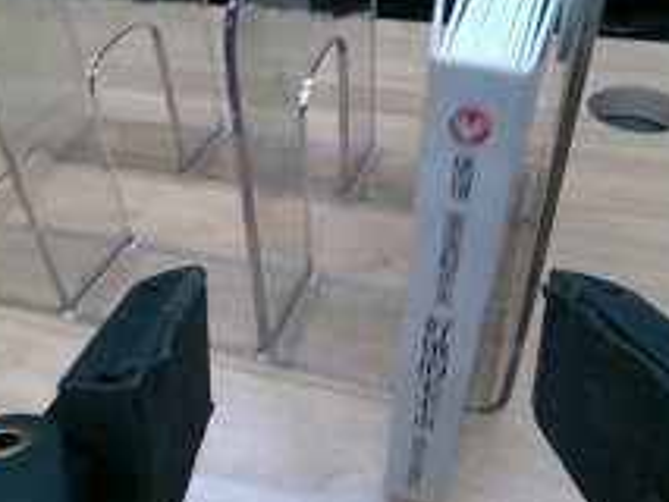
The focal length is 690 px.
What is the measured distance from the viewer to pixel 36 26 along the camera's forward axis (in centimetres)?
21.2

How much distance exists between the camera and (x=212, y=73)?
32.1 centimetres

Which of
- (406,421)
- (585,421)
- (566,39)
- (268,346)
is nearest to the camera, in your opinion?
(585,421)

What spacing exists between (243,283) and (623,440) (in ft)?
0.652

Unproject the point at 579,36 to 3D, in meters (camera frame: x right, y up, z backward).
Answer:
(0.052, 0.045, -0.148)

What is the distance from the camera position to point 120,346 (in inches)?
3.11

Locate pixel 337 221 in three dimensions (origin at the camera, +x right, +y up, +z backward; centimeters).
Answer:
(0.1, 1.2, -29.6)

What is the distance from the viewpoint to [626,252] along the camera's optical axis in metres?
0.272

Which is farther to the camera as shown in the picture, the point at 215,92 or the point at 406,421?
the point at 215,92

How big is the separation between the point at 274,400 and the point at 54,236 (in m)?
0.094

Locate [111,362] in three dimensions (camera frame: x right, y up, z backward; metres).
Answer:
(-0.025, -0.012, -0.075)

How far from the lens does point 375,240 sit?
28.6 cm

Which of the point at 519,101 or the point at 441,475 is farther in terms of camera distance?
the point at 441,475

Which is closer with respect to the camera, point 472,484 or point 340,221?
point 472,484

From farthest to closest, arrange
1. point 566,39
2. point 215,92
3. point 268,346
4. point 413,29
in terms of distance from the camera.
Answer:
point 413,29 → point 215,92 → point 268,346 → point 566,39

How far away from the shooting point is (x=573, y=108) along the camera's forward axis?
0.491 ft

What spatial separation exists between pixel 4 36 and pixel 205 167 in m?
0.133

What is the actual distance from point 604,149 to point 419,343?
0.220 metres

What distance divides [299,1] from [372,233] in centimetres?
10.9

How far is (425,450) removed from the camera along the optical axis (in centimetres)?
17.3

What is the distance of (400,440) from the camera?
17.4 cm

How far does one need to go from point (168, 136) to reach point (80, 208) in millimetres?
121

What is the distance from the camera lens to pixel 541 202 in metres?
0.161
